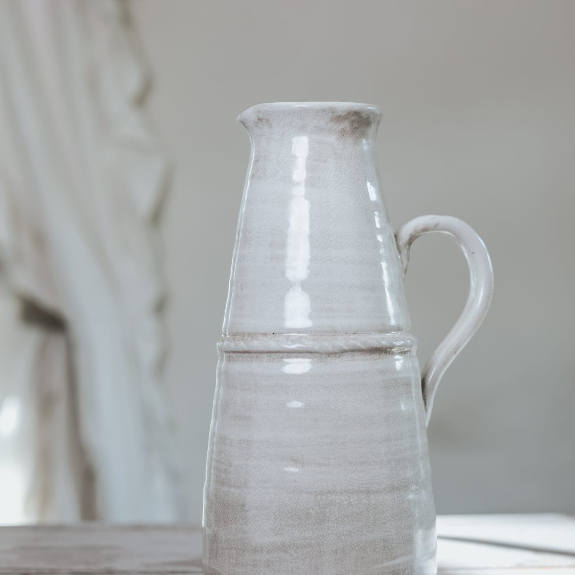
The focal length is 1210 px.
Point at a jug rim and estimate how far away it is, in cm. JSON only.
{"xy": [309, 105], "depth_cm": 71.5}
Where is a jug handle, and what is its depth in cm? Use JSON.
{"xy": [474, 297], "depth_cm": 75.1}
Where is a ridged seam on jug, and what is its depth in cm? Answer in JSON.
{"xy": [317, 342], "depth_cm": 69.5}
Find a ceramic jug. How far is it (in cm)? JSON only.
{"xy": [325, 386], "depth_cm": 69.7}
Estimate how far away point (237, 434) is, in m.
0.710
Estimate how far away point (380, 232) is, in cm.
73.0
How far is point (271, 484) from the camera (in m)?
0.695
